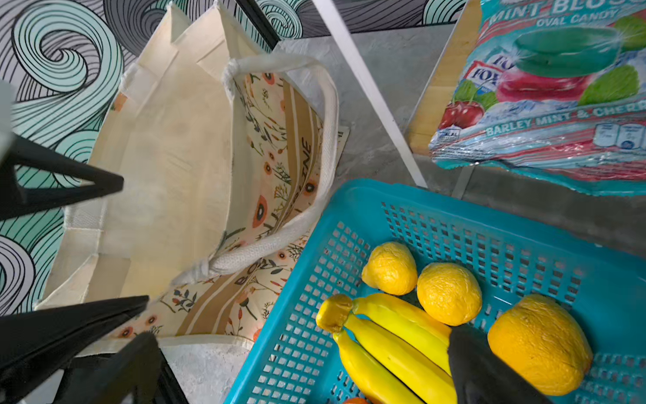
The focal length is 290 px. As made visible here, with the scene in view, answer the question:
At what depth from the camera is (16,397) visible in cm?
14.2

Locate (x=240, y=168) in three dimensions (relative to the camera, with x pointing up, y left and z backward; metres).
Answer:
(0.027, 0.070, -0.243)

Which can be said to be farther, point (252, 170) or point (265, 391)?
point (265, 391)

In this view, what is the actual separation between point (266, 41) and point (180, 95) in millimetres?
551

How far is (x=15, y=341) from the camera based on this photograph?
0.445 ft

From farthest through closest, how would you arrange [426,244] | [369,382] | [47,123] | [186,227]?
[47,123] → [186,227] → [426,244] → [369,382]

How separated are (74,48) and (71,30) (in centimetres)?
3.2

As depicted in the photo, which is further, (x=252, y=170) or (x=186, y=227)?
(x=186, y=227)

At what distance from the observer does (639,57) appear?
0.525 feet

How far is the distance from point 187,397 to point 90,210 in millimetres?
306

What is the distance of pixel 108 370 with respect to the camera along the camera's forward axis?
0.07 meters

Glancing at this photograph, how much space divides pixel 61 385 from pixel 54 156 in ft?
1.19

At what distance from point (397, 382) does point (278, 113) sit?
0.28 meters

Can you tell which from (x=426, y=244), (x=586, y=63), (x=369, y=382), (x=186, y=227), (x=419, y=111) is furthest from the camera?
(x=186, y=227)

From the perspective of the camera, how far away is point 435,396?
0.27m

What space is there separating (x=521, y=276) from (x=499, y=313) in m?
0.06

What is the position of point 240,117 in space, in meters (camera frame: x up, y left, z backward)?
(0.070, 0.073, -0.248)

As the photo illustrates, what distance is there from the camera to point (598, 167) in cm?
16.2

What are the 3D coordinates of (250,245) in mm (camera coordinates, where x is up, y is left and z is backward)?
(-34, 61, -247)

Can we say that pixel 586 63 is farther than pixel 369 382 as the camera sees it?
No

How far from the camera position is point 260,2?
0.74 meters

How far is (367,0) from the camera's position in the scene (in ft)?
1.91

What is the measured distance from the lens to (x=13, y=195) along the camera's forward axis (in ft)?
0.57
